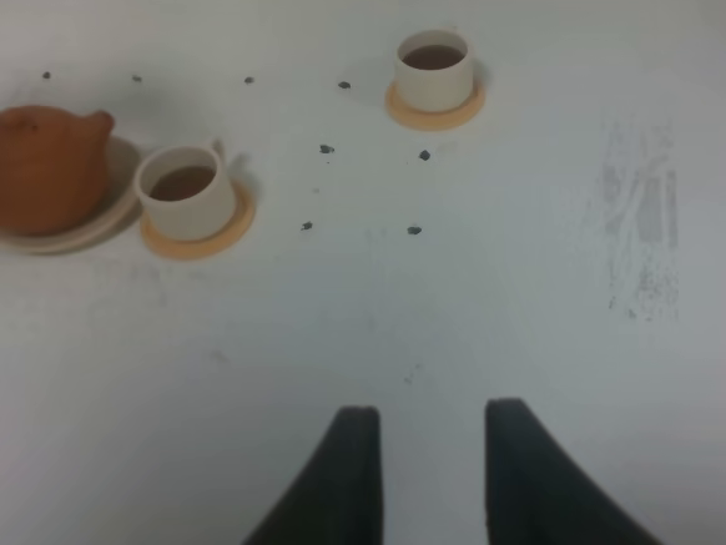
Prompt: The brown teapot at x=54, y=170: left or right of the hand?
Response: left

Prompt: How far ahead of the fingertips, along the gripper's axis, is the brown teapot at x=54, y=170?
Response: 11.3 in

